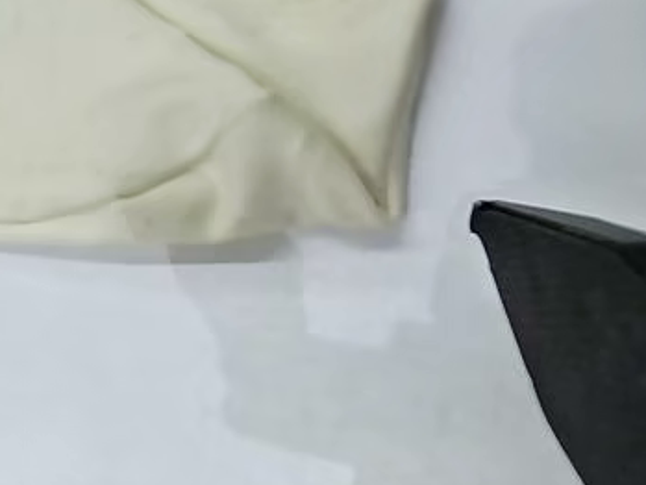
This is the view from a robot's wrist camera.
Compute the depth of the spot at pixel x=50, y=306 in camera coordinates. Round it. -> Around 18 cm.
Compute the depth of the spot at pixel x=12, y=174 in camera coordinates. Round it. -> Around 19 cm.
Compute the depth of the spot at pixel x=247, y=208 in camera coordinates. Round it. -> Around 16 cm.
